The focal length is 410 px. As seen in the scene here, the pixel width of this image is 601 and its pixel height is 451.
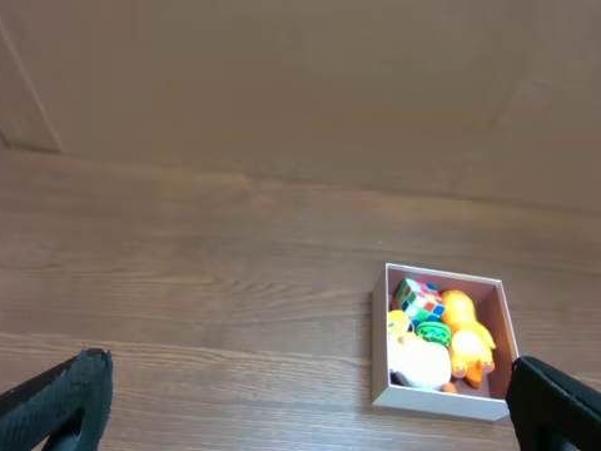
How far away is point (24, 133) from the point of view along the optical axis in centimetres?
79.5

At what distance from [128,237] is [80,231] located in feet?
0.27

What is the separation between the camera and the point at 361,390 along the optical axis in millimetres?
602

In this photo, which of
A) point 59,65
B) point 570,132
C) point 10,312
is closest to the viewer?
point 10,312

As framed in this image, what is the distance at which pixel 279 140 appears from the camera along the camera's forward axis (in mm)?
780

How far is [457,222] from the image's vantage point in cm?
83.3

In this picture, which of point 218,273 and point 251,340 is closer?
point 251,340

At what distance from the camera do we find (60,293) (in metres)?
0.64

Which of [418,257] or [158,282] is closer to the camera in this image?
[158,282]

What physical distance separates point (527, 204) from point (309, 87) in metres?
0.56

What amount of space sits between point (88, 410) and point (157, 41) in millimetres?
663

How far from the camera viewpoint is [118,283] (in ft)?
2.18

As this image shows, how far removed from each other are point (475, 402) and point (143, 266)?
54.5 centimetres

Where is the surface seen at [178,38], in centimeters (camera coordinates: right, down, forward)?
(-18.8, -28.9, 63.1)

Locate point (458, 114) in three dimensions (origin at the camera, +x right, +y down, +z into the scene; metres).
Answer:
(0.282, -0.197, 0.714)

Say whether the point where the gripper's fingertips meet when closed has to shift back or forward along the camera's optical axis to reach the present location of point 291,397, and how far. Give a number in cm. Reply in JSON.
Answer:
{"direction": "forward", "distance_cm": 49.0}

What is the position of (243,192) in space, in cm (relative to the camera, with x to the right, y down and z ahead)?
(-11.2, -6.6, 81.5)

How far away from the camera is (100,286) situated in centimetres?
65.9

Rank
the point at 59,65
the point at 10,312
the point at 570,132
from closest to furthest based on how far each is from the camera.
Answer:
the point at 10,312 → the point at 59,65 → the point at 570,132

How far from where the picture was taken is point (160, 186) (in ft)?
2.63

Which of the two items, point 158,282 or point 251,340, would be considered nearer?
point 251,340

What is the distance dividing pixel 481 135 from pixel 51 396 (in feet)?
2.62

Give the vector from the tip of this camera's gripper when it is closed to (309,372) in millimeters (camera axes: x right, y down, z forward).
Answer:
(12, 187, 515)

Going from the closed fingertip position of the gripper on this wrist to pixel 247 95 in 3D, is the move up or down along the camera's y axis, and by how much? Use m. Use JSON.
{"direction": "up", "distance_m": 0.258}

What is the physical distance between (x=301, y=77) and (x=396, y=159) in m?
0.26

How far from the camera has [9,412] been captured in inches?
2.59

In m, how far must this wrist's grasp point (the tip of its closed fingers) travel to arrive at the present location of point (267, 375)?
0.54
